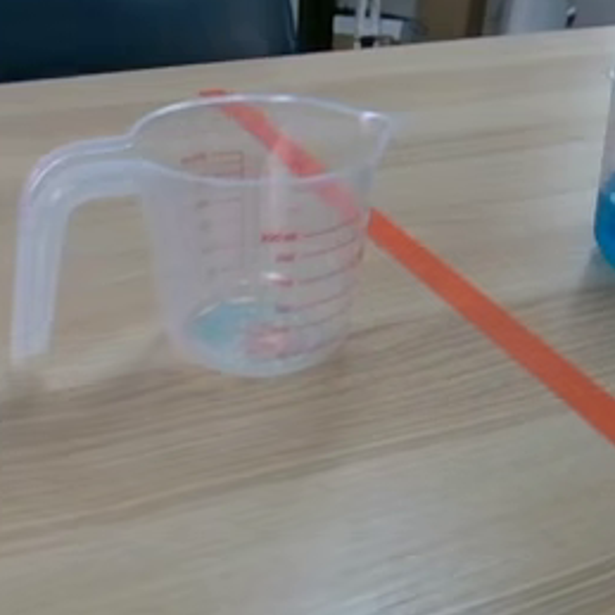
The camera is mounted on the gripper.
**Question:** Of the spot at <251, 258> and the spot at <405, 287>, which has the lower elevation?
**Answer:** the spot at <405, 287>

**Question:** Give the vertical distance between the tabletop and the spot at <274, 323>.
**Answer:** 25 mm

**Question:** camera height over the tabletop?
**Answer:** 200 mm

